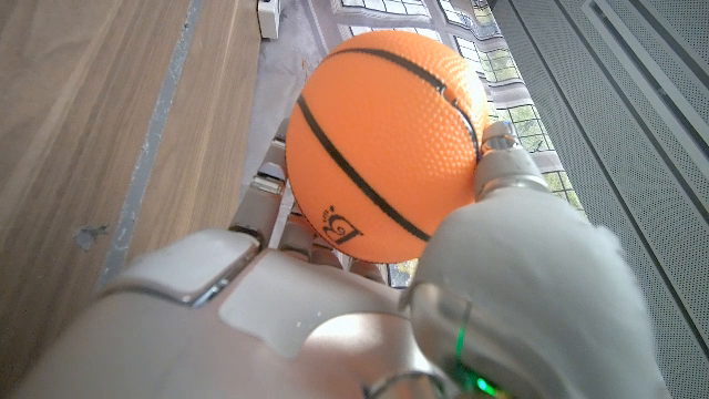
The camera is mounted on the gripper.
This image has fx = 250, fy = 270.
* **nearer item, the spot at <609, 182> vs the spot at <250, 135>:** spot at <250, 135>
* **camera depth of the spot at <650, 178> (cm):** 105.3
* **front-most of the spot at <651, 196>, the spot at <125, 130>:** spot at <125, 130>
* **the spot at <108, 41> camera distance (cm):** 18.8
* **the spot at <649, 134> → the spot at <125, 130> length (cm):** 167.8
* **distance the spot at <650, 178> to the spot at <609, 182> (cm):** 13.7
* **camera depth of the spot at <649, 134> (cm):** 104.8
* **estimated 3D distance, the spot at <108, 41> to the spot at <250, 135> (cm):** 39.0
